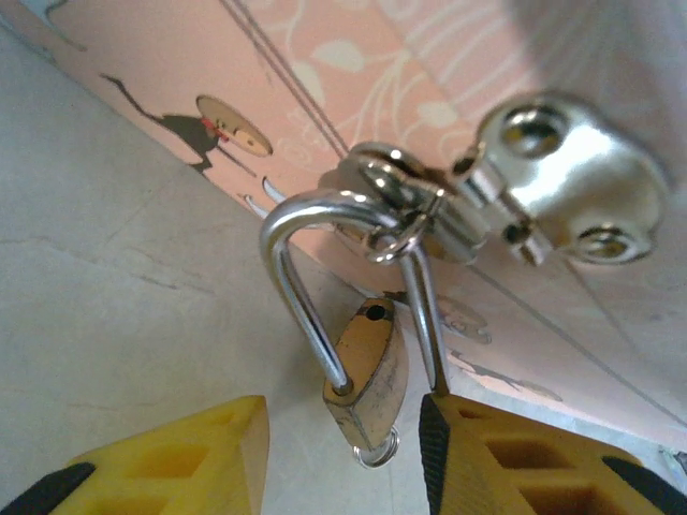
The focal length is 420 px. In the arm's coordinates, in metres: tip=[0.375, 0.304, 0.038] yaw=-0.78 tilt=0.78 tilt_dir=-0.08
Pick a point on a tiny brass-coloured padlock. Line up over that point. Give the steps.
Tiny brass-coloured padlock: pixel (371, 376)
Going straight down, the gripper lands at: (345, 417)
Offset right in the image ≈ 0.006 m
Offset up in the image ≈ 0.009 m
Image right, in the arm's axes = (cos(yaw), sin(yaw)) = (cos(-0.78), sin(-0.78)) = (0.711, -0.703)
Image up, in the arm's axes = (-sin(yaw), cos(yaw)) = (0.703, 0.711)
Move = offset right × image right + offset up × image up = 0.006 × (0.711, -0.703) + 0.009 × (0.703, 0.711) = (0.011, 0.002) m
Goal = tip + move = (0.375, 0.304) + (0.011, 0.002) = (0.386, 0.306) m
Distance to move = √(0.011² + 0.002²) = 0.011 m
Already lined up (within 0.02 m)? 0.011 < 0.02, so yes
